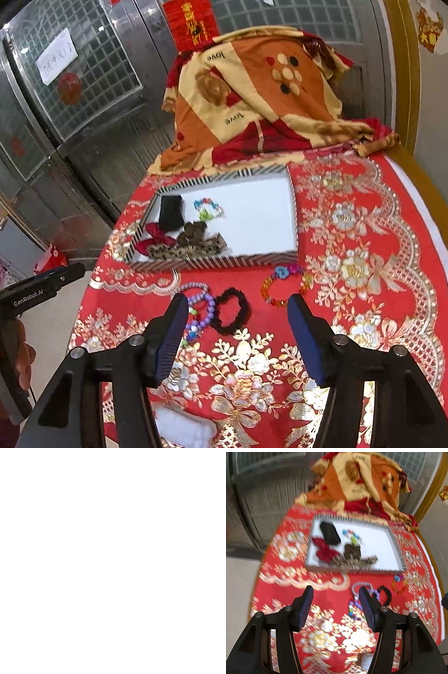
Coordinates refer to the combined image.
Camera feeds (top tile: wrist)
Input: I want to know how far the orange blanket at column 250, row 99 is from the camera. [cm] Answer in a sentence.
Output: The camera is separated from the orange blanket at column 250, row 99 by 54.3 cm.
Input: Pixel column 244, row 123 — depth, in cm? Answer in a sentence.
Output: Seen from the camera, pixel column 244, row 123 lies at a depth of 58.4 cm.
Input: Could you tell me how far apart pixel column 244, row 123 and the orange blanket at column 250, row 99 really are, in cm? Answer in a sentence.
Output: The direct distance between pixel column 244, row 123 and the orange blanket at column 250, row 99 works out to 7.8 cm.
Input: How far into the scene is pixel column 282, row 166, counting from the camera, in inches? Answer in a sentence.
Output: Seen from the camera, pixel column 282, row 166 lies at a depth of 17.2 in.
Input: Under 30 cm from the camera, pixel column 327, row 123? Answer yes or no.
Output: No
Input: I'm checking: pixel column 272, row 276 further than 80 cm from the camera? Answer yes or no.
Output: No
